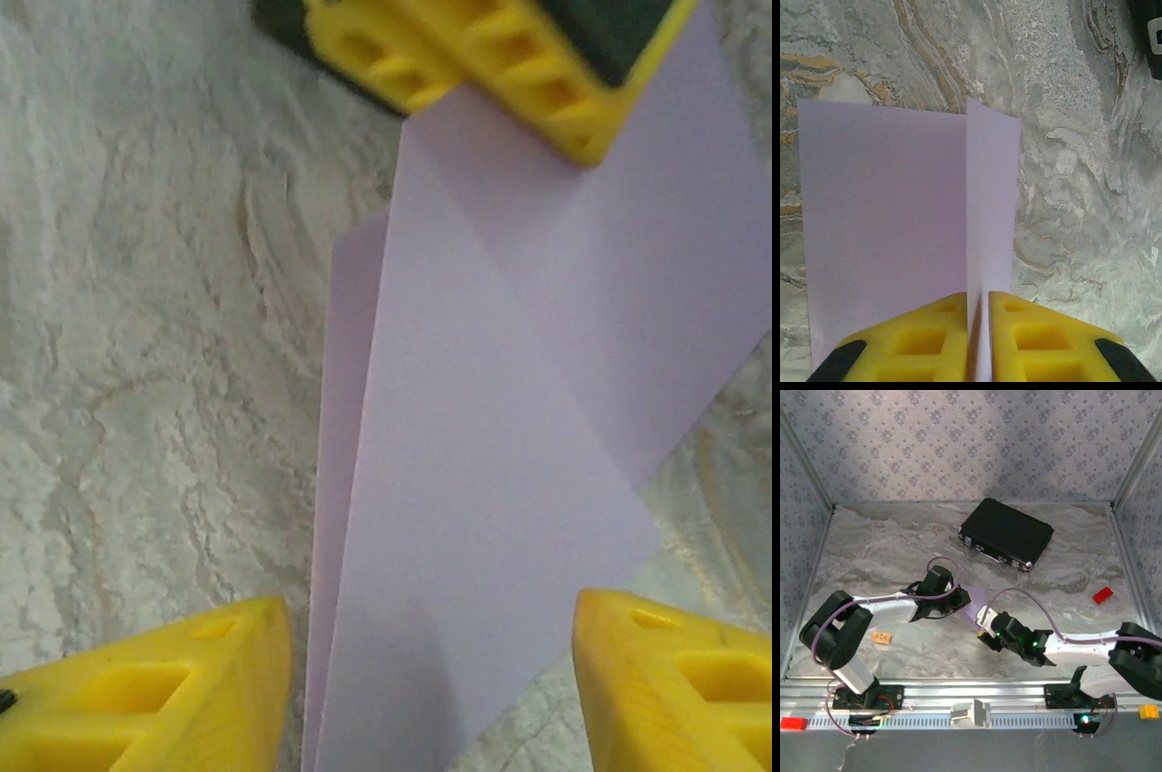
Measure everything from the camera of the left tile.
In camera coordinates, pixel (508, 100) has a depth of 0.107 metres.
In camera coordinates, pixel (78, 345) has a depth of 0.146 metres.
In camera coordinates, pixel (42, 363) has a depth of 0.144 metres.
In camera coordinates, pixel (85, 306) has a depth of 0.150 metres.
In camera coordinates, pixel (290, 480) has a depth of 0.140 metres.
